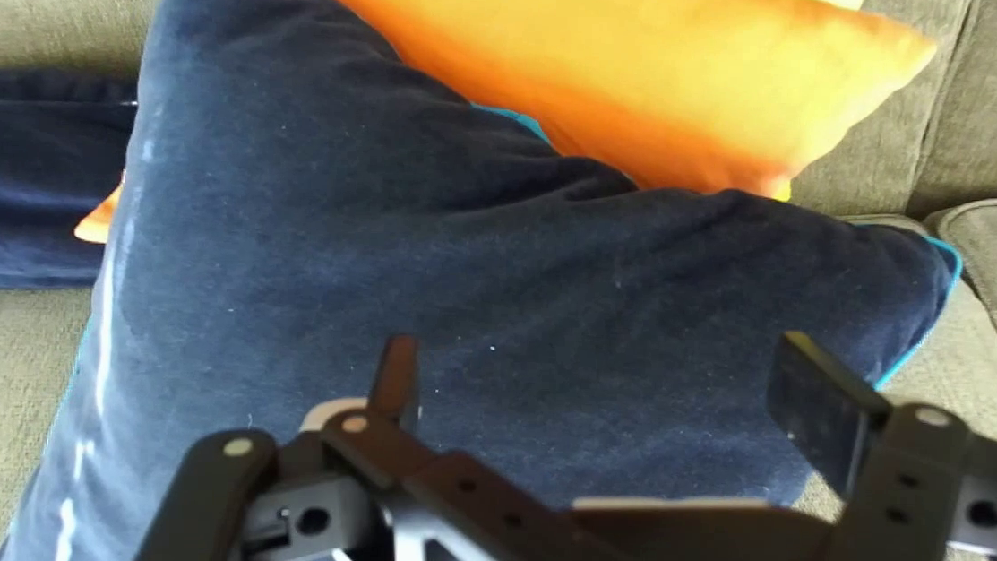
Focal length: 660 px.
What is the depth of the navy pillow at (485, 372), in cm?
28.5
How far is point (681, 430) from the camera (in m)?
0.272
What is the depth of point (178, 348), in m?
0.267
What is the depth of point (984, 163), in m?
0.700
